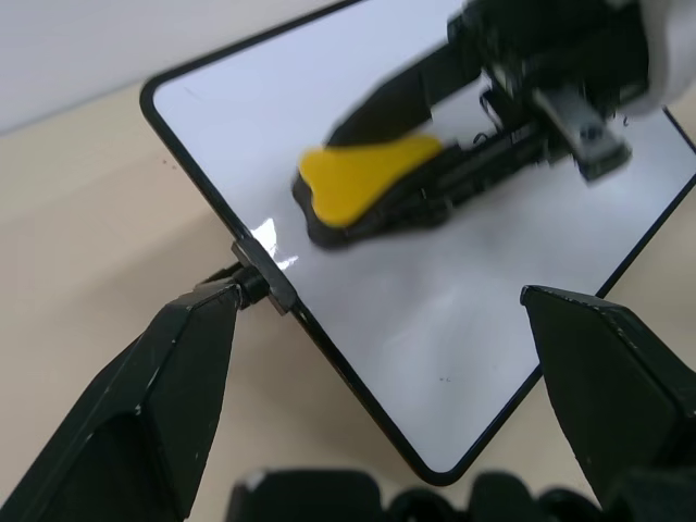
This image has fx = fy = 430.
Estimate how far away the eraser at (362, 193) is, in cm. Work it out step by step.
True size ≈ 4.6 cm
Edges: (297, 201), (421, 186)
Apparent size = √((421 - 297)² + (201 - 186)²) = 125 px
Depth = focal length × true size / apparent size = 430 × 4.6 / 125 = 15.8 cm
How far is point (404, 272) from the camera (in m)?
0.172
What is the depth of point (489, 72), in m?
0.155
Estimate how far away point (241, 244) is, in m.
0.138
